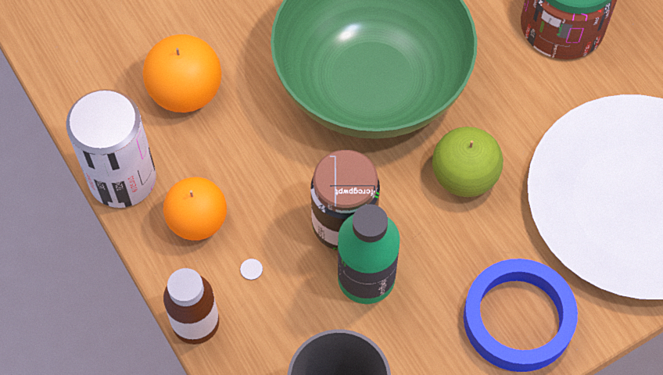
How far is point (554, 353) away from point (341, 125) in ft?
0.94

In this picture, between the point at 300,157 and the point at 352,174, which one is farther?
the point at 300,157

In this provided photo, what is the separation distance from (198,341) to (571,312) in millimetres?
340

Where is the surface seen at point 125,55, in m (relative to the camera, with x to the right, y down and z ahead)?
(-0.211, -0.136, 1.295)

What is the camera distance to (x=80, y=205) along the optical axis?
2.25 meters

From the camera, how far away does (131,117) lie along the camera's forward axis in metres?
1.12

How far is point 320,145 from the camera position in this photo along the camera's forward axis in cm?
125.0

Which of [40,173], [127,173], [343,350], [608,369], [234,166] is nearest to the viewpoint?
[343,350]

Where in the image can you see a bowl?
(374, 61)

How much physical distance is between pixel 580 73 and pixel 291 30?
297mm

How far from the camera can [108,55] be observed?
129.5 cm

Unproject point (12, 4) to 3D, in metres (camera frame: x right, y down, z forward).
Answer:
(-0.334, -0.192, 1.322)

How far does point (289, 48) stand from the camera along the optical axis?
4.131 ft

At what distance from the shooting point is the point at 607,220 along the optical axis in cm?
121.0

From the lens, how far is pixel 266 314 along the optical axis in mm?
1174

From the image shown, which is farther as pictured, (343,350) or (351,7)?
(351,7)

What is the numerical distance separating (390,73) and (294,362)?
362 millimetres

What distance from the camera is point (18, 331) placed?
2146 mm
